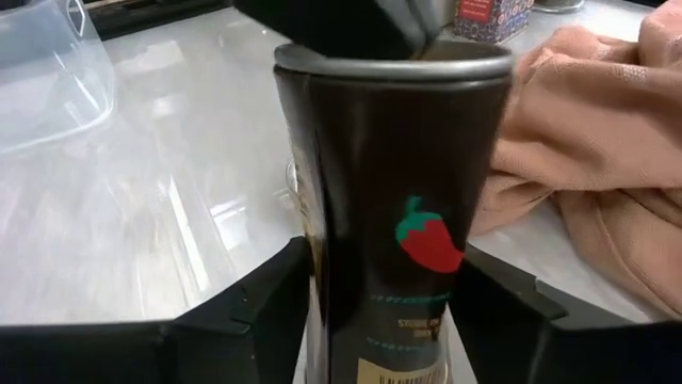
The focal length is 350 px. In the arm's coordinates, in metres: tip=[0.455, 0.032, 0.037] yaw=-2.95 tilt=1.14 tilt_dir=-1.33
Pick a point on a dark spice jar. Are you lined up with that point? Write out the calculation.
Dark spice jar: pixel (394, 121)
Where the gripper would land, going straight down: (382, 251)
Offset right in the picture: about 0.003 m
Offset up in the picture: about -0.014 m (measured in the arm's xy plane; from this camera angle, the point appears above the landing spot)
Picture right, in the arm's axes = (cos(yaw), sin(yaw)) = (cos(-2.95), sin(-2.95)) = (-0.982, -0.190)
Picture up, in the arm's axes = (-sin(yaw), cos(yaw)) = (0.190, -0.982)
Move = offset right * picture right + offset up * picture up = 0.003 * (-0.982, -0.190) + (-0.014) * (0.190, -0.982) = (-0.006, 0.013) m
New position = tip + move = (0.455, 0.032) + (-0.006, 0.013) = (0.449, 0.045) m
Length of the move = sqrt((-0.006)^2 + 0.013^2) = 0.014 m
Lined up (within 0.02 m)? 0.014 < 0.02, so yes
